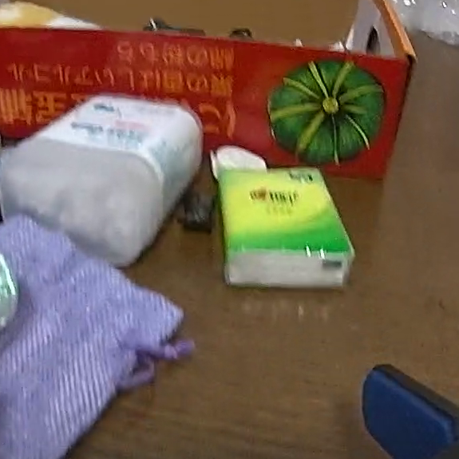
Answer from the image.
I'm curious how wide the green tissue pack located at (281, 223) is. In m, please.

0.051 meters

Which one is more distant from the lens: the white container located at (104, 176) or the lilac drawstring pouch located at (86, 335)?

the white container

Kindly provide the distance between the box located at (321, 100) and the white container located at (104, 176). In m, please.

0.123 meters

